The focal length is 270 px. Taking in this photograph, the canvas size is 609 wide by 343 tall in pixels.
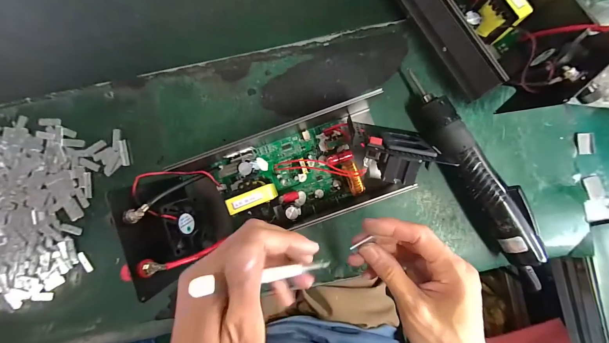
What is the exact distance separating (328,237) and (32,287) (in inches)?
13.74

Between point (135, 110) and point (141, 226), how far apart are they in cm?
15.5

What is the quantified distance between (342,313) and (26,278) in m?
0.41

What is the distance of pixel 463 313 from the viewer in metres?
0.20

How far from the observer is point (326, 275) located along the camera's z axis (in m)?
0.31

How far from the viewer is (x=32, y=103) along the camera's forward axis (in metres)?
0.32

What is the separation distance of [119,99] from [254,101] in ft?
0.53

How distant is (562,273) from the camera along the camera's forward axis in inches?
13.59

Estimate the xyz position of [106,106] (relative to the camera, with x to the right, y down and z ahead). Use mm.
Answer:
(-233, -76, 314)

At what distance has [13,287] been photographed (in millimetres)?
309

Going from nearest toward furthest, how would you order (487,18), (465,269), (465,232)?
(465,269) < (487,18) < (465,232)

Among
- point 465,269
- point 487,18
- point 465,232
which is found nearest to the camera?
point 465,269

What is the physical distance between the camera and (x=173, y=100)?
0.32 metres

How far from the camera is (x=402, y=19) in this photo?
315 millimetres

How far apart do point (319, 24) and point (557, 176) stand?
32.8 centimetres

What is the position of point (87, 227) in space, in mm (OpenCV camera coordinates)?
(-256, 66, 316)

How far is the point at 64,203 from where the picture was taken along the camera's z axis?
31.4 cm

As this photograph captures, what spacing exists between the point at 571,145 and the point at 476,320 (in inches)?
9.78

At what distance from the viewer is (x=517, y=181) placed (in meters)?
0.31

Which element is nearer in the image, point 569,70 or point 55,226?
point 569,70

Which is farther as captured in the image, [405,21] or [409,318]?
[405,21]

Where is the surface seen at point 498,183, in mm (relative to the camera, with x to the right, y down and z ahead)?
(197, 12, 271)

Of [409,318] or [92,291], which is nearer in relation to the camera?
[409,318]
